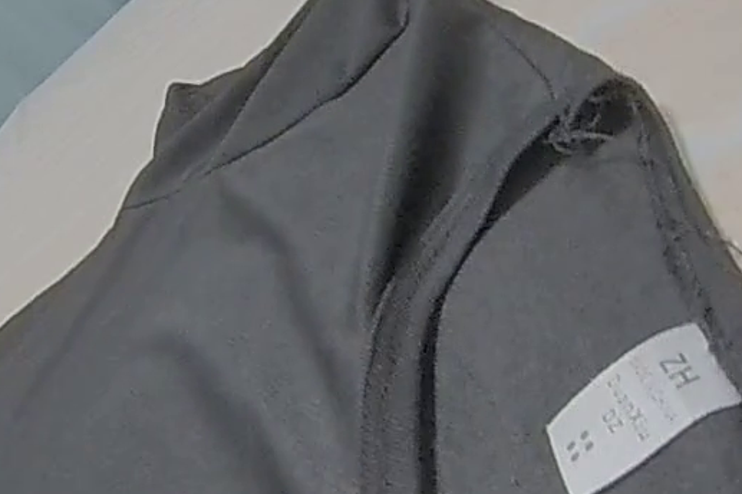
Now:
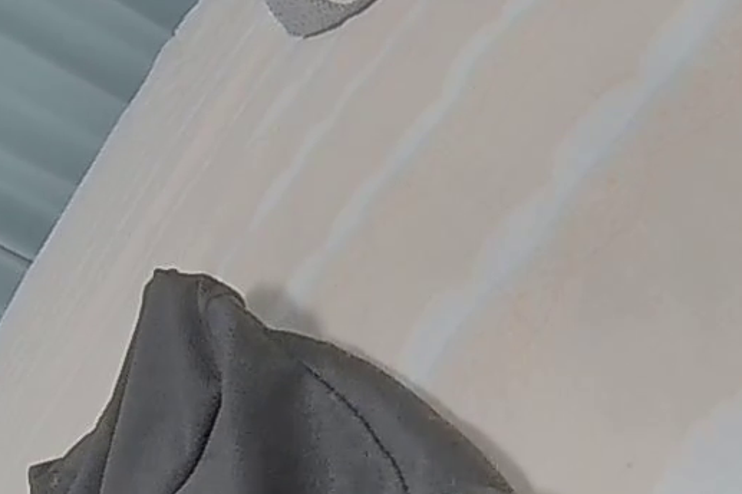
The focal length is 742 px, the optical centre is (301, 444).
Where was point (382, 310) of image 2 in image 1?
[557, 3]
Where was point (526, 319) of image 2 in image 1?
[674, 16]
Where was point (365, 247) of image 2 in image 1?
out of view
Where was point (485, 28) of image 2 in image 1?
out of view
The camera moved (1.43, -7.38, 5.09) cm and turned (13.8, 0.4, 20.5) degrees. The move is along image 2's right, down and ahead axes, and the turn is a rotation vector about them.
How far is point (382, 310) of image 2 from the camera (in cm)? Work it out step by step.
In image 1: (557, 3)
Lens distortion: too large to triangulate
Depth ≈ 19.4 cm
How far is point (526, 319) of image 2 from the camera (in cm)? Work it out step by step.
In image 1: (674, 16)
Lens distortion: too large to triangulate
Depth ≈ 14.6 cm
